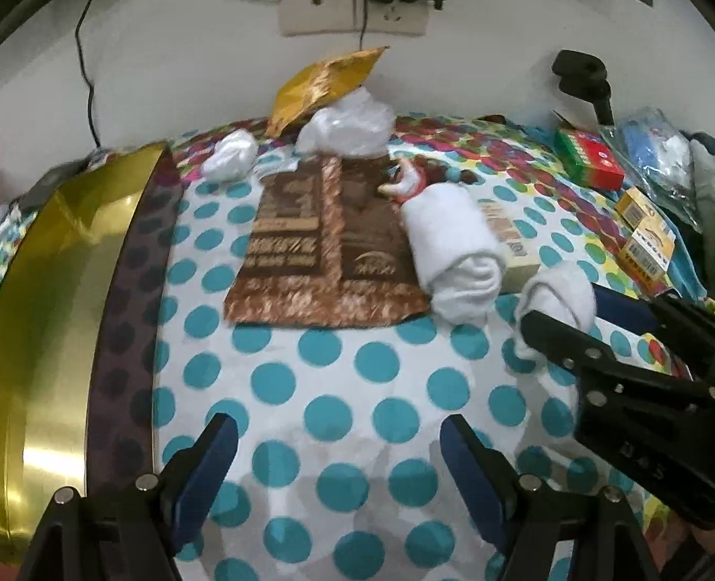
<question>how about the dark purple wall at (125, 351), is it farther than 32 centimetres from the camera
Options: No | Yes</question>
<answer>No</answer>
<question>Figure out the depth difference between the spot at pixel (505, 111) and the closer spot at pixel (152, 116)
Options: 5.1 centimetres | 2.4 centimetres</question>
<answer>5.1 centimetres</answer>
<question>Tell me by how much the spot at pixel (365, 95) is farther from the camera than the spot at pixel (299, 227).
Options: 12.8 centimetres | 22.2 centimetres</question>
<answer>12.8 centimetres</answer>
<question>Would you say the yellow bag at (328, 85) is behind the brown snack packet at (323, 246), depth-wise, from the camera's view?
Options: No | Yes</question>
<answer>Yes</answer>
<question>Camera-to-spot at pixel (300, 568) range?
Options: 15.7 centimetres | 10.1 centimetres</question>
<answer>10.1 centimetres</answer>
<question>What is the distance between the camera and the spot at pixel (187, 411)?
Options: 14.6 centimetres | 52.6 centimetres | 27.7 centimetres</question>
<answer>14.6 centimetres</answer>
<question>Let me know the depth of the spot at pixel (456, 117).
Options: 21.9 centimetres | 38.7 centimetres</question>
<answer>38.7 centimetres</answer>
